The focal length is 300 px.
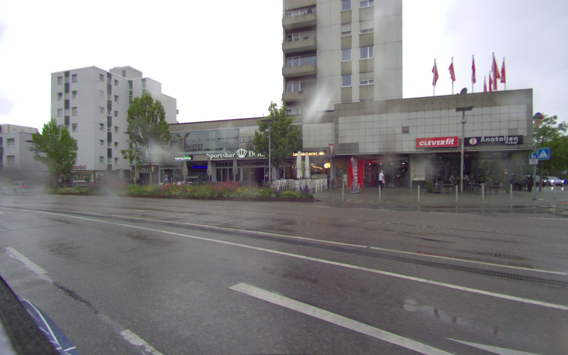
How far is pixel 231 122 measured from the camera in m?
34.3

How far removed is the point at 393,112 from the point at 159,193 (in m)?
20.5

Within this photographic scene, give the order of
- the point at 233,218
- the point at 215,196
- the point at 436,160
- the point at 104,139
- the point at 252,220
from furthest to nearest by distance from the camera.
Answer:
the point at 104,139 → the point at 436,160 → the point at 215,196 → the point at 233,218 → the point at 252,220

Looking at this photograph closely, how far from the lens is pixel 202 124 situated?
116 ft

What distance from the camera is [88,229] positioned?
29.6ft

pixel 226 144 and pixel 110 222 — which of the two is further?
pixel 226 144

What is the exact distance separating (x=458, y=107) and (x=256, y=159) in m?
19.3

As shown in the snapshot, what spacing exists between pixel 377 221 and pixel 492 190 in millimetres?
20335

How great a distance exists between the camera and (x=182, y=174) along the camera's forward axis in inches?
1259

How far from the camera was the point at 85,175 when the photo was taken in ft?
175

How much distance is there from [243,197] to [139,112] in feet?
64.0

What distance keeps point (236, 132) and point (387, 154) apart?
16868 mm

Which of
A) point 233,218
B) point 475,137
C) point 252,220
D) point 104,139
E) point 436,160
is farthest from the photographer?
point 104,139

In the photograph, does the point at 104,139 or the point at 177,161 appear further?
the point at 104,139

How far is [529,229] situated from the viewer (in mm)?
7929

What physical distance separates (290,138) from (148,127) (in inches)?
608

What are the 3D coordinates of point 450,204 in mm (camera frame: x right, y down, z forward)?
(8753, 1383, 15096)

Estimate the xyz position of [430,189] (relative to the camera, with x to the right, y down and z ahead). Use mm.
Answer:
(11247, 943, 21949)

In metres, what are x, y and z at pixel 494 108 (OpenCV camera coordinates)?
(17.06, -5.23, 23.46)

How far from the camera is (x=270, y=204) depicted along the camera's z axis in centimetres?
1625

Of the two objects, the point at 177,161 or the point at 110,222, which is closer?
the point at 110,222

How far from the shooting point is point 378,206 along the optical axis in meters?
14.6

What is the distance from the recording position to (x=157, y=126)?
3332 cm
